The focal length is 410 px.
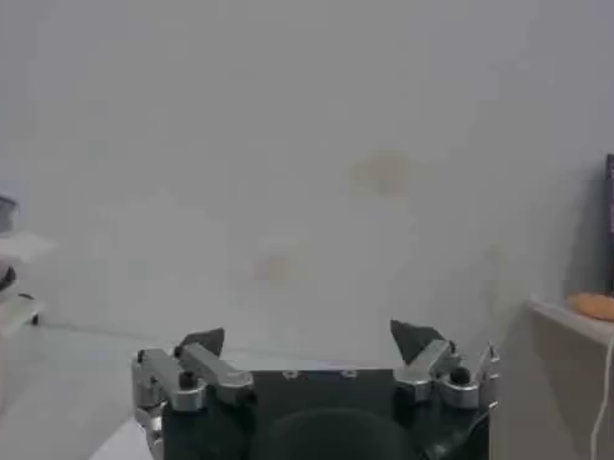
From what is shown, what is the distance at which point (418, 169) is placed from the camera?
0.645 metres

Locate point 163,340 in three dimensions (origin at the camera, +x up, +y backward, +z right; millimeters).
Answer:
(-177, -641, -231)

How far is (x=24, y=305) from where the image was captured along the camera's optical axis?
35.9 cm

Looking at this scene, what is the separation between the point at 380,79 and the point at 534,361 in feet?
1.757

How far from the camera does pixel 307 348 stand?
666mm

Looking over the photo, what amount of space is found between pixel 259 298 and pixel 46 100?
1.451 ft

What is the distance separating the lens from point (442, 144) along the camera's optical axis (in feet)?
2.111

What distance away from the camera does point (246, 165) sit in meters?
0.625

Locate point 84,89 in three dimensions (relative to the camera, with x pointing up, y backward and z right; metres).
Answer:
(0.211, -0.596, -0.334)

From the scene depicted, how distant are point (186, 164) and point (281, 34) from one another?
240mm

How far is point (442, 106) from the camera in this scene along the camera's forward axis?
636 millimetres

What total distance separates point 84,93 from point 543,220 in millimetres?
746

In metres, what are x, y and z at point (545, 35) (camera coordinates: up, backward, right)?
(0.297, -0.637, 0.365)

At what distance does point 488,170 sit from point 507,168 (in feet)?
0.101

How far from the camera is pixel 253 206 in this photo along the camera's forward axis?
2.077ft

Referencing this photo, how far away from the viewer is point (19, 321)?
0.333 meters

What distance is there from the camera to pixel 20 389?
0.453 m

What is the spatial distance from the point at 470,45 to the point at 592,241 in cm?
37.6
